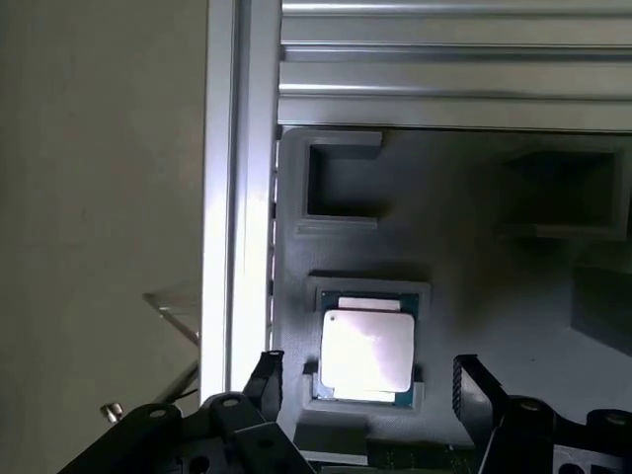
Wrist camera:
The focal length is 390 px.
how far behind the cpu located at (368, 353), depth-wise, is point (15, 291)? (Unit: inches)
Answer: 34.7
how far behind point (573, 342), depth-wise, is point (82, 95)? (Unit: inches)
Answer: 32.6
How far is the fixture located at (474, 287) from me, looking through this camera? (Unit: inches)
Answer: 7.1
Taking point (290, 199) as the closer one, how much farther is point (46, 26)? (Unit: inches)
Answer: 32.3
Which object, point (186, 227) or point (370, 380), has more distance to the camera?
Answer: point (186, 227)
I want to know how far the fixture located at (474, 287) is from the cpu located at (368, 353). (Unit: inches)
Answer: 2.3
